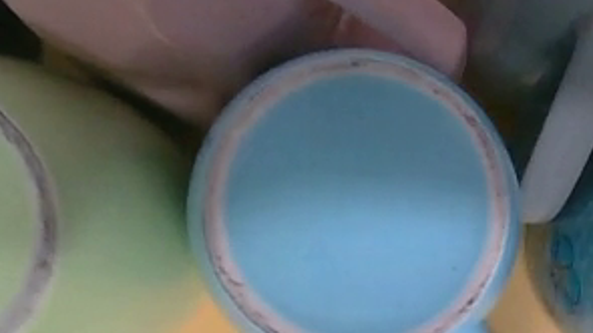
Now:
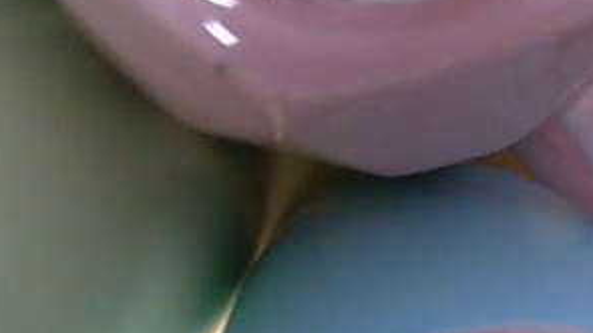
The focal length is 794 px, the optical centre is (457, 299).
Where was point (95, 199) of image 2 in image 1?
[79, 116]
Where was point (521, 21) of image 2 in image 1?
out of view
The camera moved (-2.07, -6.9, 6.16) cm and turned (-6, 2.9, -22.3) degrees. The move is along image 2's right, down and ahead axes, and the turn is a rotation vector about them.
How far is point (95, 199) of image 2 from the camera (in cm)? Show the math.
Same point in image 1: (79, 116)
Lens distortion: small
Without the rotation = (79, 116) rotated by (6, -2.9, 22.3) degrees = (135, -126)
Disparity in y = -126 - 199 = -325 px
Pixels from centre = -126 - 299 = -425 px
Depth = (focal length × move down - pixels from centre × move ahead) / disparity = (794 × (-6.9) - (-425) × 6.16) / (-325) = (-5478.6 - (-2618)) / (-325) = -2860.6 / (-325) = 8.8 cm
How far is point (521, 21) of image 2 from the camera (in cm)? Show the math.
Same point in image 1: out of view, so can't triangulate
Estimated depth ≈ 6.4 cm
